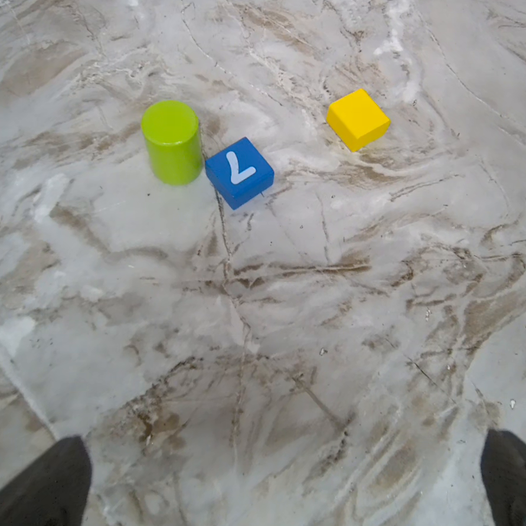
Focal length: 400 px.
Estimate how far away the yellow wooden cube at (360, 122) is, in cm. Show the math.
True size ≈ 3.4 cm
Edge pixels: (340, 99), (374, 139)
Size in the image = √((374 − 340)² + (139 − 99)²) = 52 px
Distance = focal length × true size ÷ size in the image = 400 × 3.4 ÷ 52 = 26.2 cm
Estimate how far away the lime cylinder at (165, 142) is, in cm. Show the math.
True size ≈ 2.7 cm
Edge pixels: (146, 145), (199, 139)
Size in the image = √((199 − 146)² + (145 − 139)²) = 53 px
Distance = focal length × true size ÷ size in the image = 400 × 2.7 ÷ 53 = 20.4 cm
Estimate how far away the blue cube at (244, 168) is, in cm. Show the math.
True size ≈ 3.3 cm
Edge pixels: (215, 188), (262, 156)
Size in the image = √((262 − 215)² + (188 − 156)²) = 57 px
Distance = focal length × true size ÷ size in the image = 400 × 3.3 ÷ 57 = 23.2 cm
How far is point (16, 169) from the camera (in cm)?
23.3
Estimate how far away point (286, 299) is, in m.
0.221
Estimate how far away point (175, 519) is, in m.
0.175
